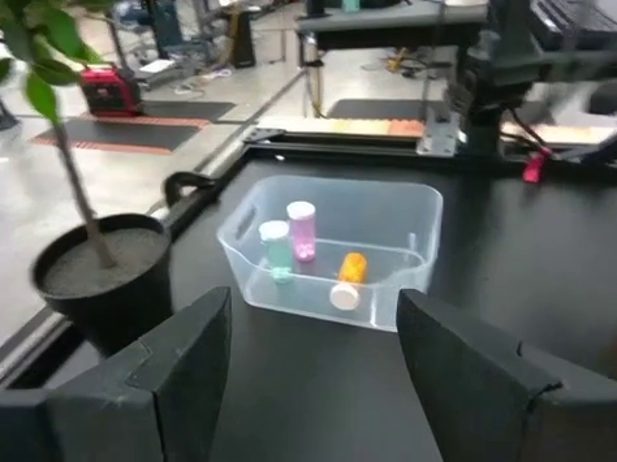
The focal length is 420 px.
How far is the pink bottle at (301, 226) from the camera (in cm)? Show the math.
Actual span: about 7.0 cm
Edge pixels: (301, 201), (301, 262)
Apparent span = 262 - 201 = 61 px
Distance from the camera = focal length * actual span / apparent span = 420 * 7.0 / 61 = 48.2 cm
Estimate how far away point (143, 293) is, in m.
0.35
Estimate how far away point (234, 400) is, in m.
0.34
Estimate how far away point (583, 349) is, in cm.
34.3
